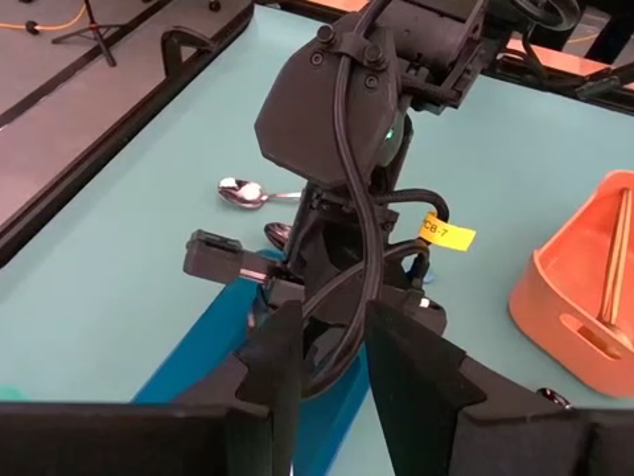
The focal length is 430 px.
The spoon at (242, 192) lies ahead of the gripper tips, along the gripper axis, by 13.9 inches.
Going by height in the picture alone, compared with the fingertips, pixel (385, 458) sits lower.
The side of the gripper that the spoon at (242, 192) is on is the left.
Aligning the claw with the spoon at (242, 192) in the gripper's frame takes 2.5 inches to the left and 2.0 inches down.
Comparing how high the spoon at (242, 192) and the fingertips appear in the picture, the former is higher.
